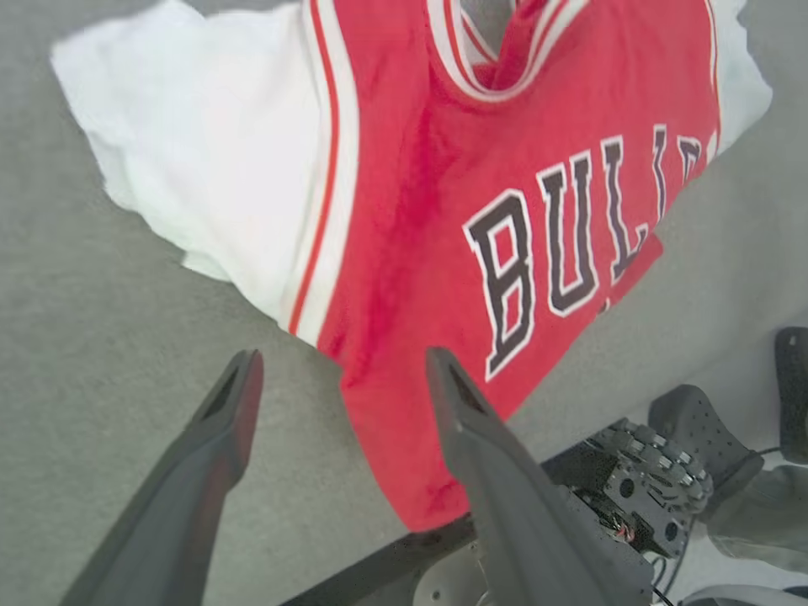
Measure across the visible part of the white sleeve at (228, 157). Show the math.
Physical span ≈ 9.1 cm
Opposite edges: (105, 183), (320, 139)
Span in the image = √((320 - 105)² + (183 - 139)²) = 219 px
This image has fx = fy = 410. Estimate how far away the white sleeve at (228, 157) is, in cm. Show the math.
Distance = focal length · physical span / span in the image = 410 · 9.1 / 219 = 17.0 cm
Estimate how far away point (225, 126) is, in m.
0.17
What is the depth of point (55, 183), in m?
0.16
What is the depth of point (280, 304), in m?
0.18
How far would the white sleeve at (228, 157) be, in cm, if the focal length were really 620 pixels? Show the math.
Distance = focal length · physical span / span in the image = 620 · 9.1 / 219 = 25.8 cm
